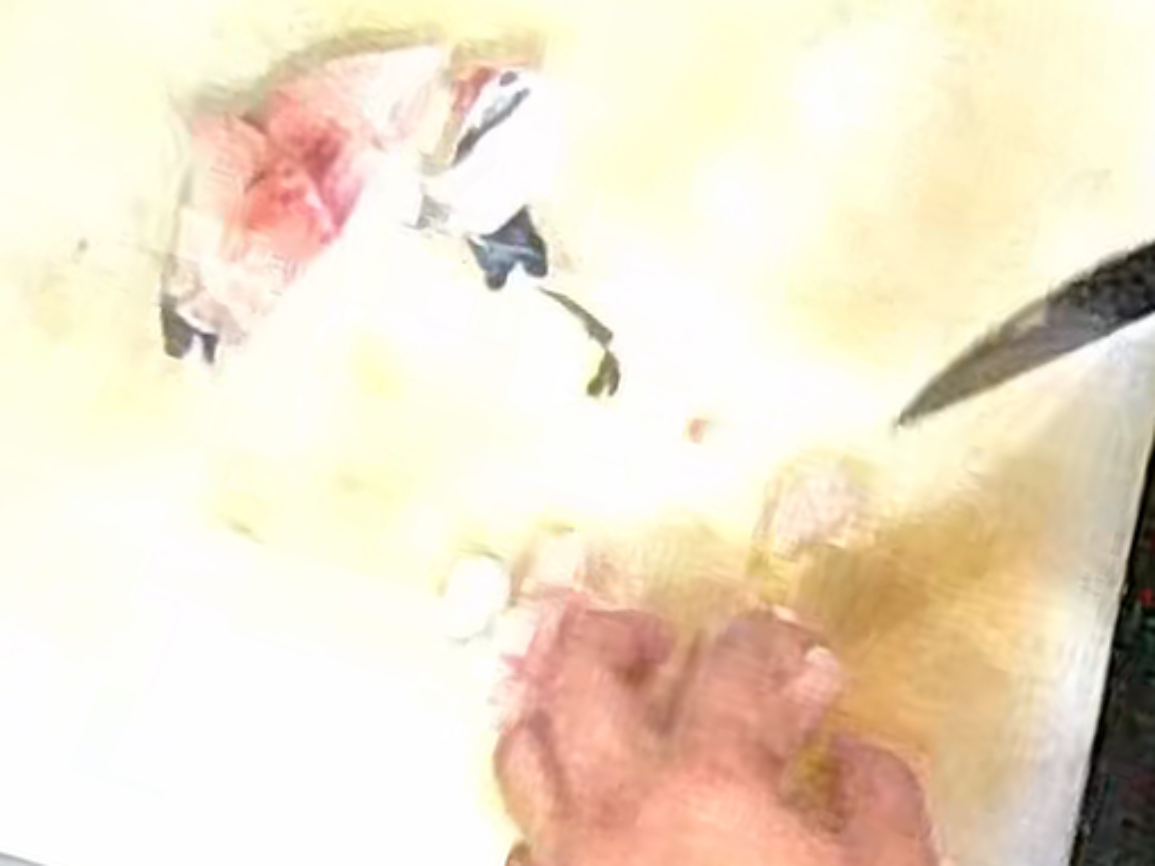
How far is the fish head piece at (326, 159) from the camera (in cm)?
53.7
